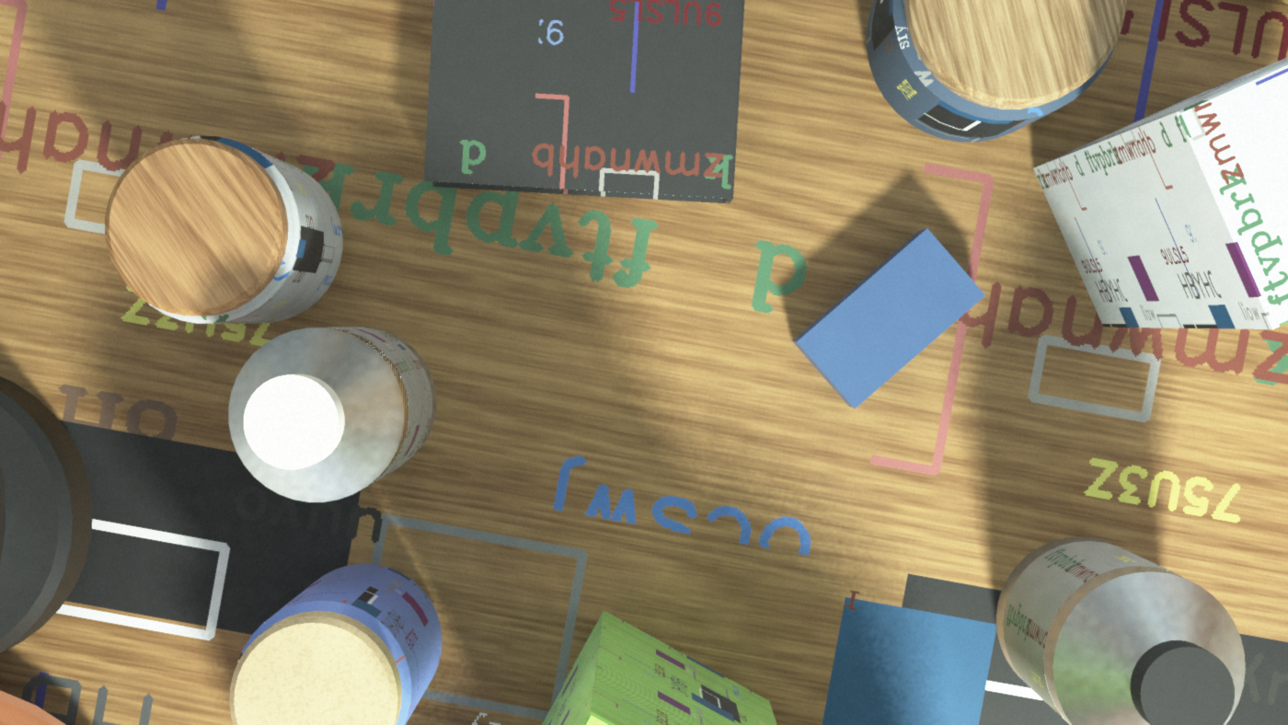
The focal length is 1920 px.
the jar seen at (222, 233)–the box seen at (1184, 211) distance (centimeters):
31
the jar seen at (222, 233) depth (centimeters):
64
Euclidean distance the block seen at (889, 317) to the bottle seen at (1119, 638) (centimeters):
16
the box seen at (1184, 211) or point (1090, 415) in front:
box seen at (1184, 211)
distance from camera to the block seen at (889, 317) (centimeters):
73
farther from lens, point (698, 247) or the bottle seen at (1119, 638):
point (698, 247)
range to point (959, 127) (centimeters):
71
